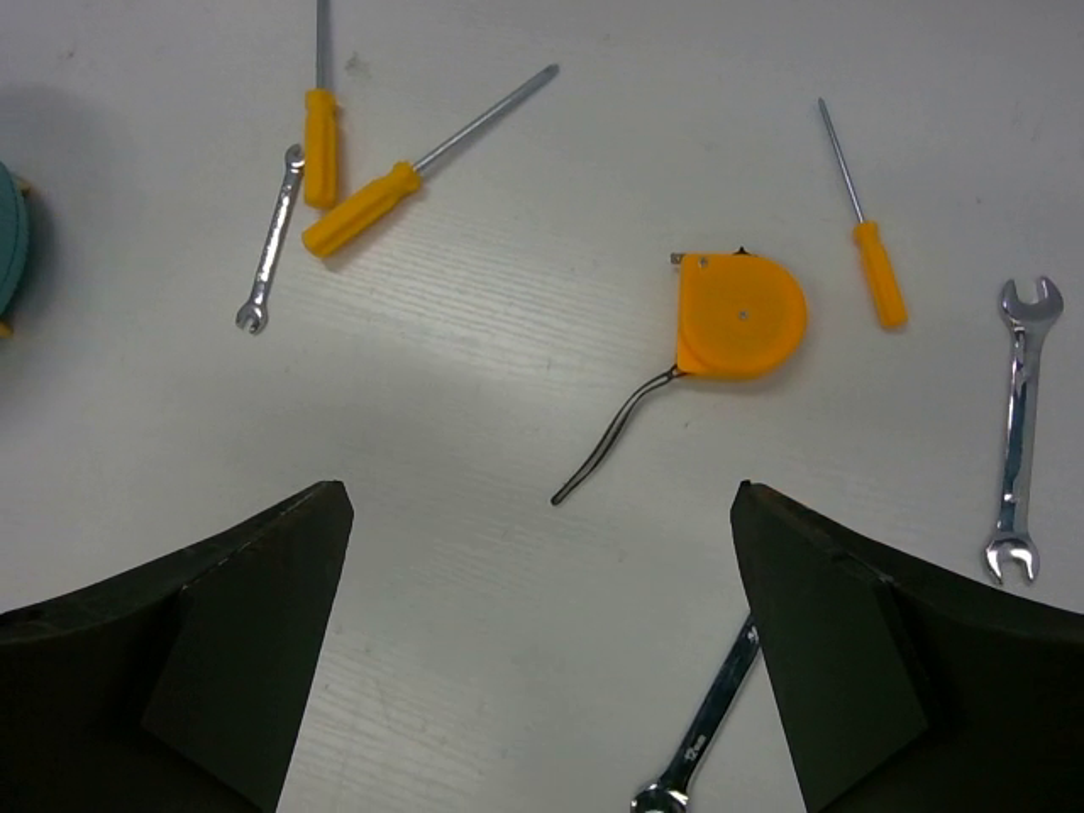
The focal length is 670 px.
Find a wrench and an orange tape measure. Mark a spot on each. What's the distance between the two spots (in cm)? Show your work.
Wrench: at (1017, 432), depth ≈ 28.5 cm
Orange tape measure: at (741, 317), depth ≈ 29.4 cm
Offset across the image ≈ 12.8 cm
Depth offset = 29.4 - 28.5 = 0.9 cm
Distance = √(offset across the image² + depth offset²) = √(12.8² + 0.9²) = 12.8 cm
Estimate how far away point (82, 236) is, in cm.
38.3
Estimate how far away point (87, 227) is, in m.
0.384
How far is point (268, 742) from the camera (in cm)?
10.7
